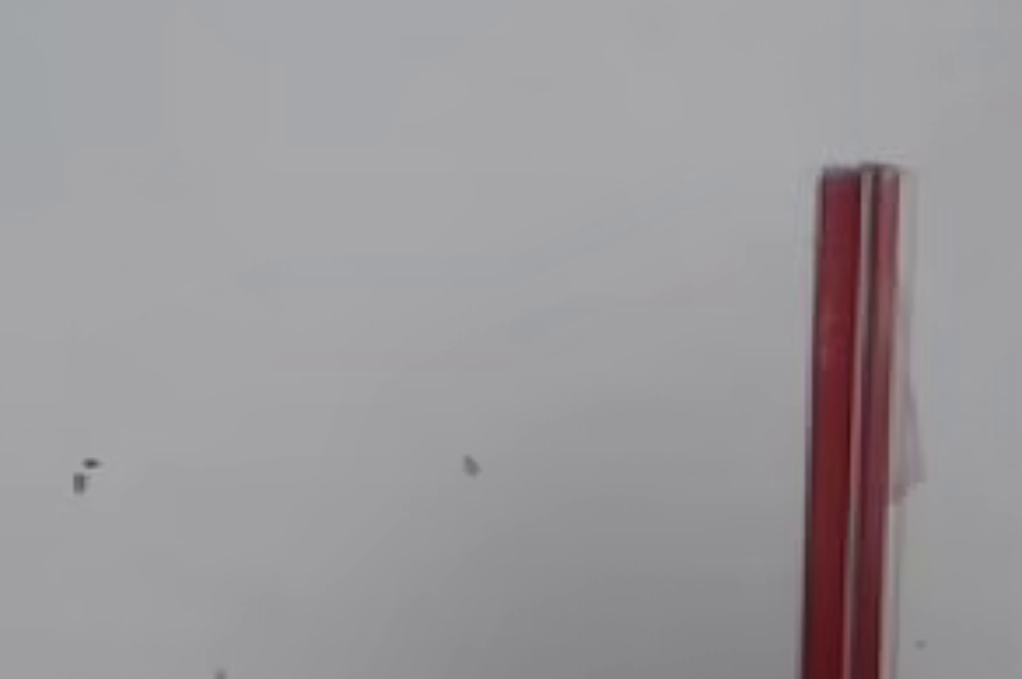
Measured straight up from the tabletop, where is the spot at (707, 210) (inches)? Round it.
about 0 inches
